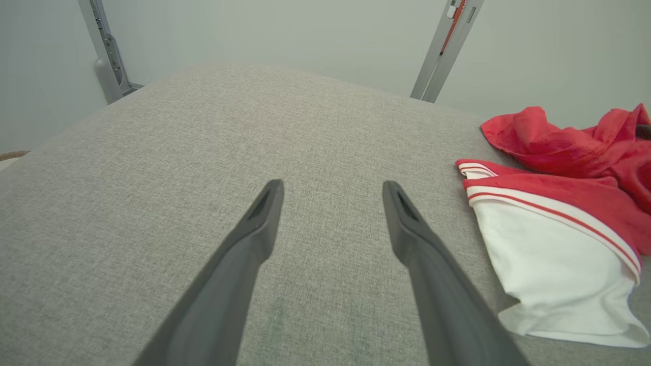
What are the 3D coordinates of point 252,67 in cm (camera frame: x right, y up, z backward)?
(-11.9, 18.0, -41.2)

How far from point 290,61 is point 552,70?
0.698m

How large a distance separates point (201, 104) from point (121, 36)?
0.789 metres

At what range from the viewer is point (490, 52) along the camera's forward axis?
2.025 feet

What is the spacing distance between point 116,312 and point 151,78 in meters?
0.953

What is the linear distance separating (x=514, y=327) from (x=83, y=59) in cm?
88.5

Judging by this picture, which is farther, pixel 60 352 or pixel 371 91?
pixel 371 91

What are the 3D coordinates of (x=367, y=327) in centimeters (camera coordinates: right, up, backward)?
(2.7, -9.3, -15.0)

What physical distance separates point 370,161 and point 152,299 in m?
0.204

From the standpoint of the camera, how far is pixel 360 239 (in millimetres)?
188

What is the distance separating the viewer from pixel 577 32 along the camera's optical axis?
1.799 ft

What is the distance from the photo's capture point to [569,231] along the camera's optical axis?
0.182 metres

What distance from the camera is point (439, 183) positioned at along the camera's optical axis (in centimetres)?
24.5

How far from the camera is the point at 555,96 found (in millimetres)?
645

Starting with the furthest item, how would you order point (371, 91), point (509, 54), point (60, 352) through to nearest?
point (509, 54) > point (371, 91) > point (60, 352)

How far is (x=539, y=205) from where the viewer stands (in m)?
0.195

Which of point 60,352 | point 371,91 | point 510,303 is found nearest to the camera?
point 60,352

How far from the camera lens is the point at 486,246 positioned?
7.53 inches

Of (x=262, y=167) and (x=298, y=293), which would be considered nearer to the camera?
(x=298, y=293)

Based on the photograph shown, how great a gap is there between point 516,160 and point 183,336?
0.368m

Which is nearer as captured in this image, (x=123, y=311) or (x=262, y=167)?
(x=123, y=311)

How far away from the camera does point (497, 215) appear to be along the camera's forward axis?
19.8 centimetres

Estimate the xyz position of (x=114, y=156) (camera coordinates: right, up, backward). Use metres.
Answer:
(-0.187, 0.017, -0.217)
